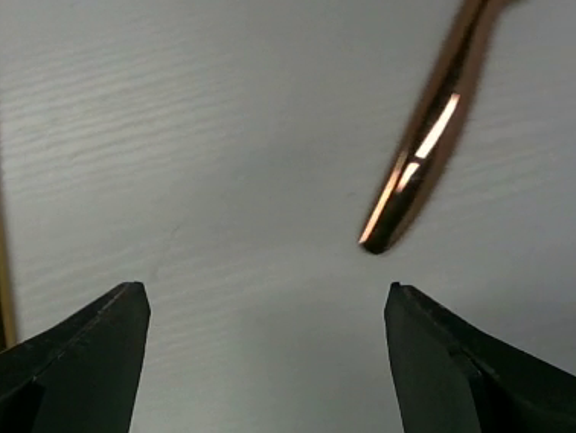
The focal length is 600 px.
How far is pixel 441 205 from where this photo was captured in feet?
0.680

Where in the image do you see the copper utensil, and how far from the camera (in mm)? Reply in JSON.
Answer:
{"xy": [451, 110], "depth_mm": 204}

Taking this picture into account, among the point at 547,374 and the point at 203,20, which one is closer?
the point at 547,374

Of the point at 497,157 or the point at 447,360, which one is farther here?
the point at 497,157

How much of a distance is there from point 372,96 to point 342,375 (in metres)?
0.097

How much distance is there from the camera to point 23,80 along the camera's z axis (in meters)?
0.212

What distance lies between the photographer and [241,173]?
210mm

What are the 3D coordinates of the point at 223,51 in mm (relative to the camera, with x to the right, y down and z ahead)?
(-23, -58, 209)

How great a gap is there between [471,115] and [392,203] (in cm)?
4.0

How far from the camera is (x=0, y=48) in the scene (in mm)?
212

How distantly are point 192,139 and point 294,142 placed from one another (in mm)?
36

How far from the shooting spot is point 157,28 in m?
0.209

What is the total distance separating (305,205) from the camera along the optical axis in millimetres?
209

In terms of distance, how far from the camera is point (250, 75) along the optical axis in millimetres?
209

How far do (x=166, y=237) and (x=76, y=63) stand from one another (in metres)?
0.070

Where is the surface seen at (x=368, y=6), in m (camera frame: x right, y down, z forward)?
(0.027, -0.072, 0.207)

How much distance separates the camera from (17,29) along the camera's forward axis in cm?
21.1
